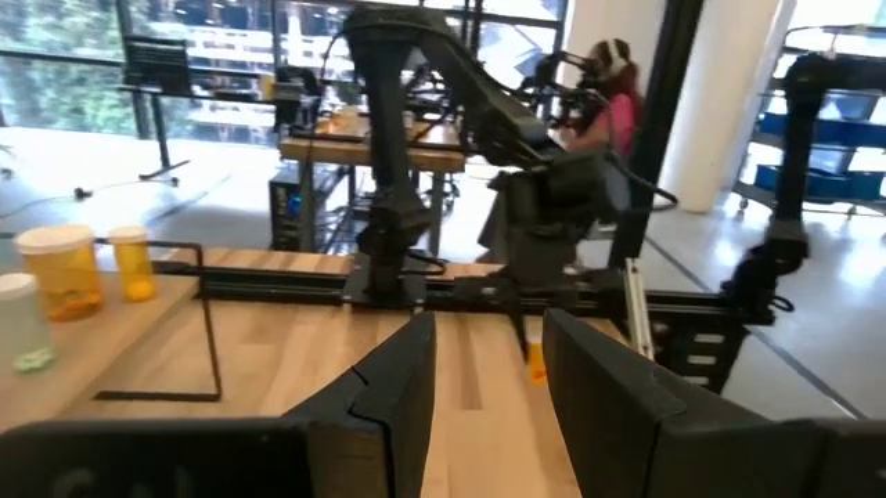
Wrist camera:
the small bottle @ (25, 338) alignment move from the tool axis: 27.9 centimeters left / 9.2 centimeters down
